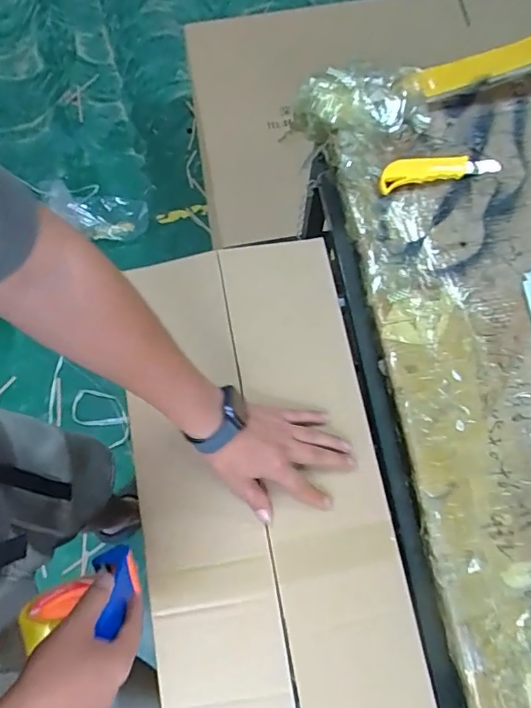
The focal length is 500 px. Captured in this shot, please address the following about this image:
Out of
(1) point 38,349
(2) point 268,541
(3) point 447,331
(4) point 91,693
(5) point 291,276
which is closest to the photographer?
(4) point 91,693

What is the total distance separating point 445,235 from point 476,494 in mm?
343

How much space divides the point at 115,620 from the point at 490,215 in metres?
0.677

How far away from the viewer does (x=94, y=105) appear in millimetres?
1637

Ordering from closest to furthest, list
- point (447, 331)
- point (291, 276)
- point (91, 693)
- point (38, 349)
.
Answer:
point (91, 693)
point (447, 331)
point (291, 276)
point (38, 349)

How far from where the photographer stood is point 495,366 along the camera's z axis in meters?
0.652

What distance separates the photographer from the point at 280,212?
5.117 feet

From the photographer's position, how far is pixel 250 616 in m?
0.582

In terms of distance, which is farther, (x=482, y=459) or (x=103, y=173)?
(x=103, y=173)

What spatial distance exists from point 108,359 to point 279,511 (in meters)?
0.293

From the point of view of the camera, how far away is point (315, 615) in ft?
1.933

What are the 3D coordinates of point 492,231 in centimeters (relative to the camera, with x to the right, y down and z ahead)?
(31.3, -16.8, 68.9)

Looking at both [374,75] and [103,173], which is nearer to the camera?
[374,75]

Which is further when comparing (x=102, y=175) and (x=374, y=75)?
(x=102, y=175)

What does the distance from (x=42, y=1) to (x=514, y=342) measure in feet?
6.125

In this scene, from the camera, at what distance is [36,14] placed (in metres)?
1.646

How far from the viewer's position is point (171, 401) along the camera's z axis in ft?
1.632

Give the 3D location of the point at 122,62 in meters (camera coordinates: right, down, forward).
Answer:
(-0.495, -1.005, 1.725)

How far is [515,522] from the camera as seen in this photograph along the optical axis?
0.609 meters

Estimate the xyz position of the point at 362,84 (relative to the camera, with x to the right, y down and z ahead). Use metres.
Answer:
(0.136, -0.378, 0.699)

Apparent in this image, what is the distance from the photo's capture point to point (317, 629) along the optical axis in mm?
588

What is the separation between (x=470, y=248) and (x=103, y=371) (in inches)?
20.00

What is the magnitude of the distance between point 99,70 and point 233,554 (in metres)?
1.671
